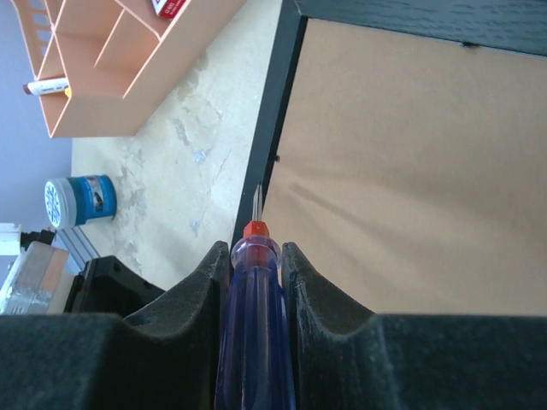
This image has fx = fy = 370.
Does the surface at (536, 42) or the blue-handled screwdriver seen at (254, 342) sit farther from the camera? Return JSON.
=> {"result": "surface at (536, 42)"}
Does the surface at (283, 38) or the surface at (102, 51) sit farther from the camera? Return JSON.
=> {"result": "surface at (102, 51)"}
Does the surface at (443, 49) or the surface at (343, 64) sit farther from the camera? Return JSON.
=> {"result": "surface at (343, 64)"}
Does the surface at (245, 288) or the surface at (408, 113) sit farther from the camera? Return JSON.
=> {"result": "surface at (408, 113)"}
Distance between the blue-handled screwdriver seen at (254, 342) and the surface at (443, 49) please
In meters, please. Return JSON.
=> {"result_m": 0.158}
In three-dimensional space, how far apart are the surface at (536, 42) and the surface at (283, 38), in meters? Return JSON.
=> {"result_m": 0.132}
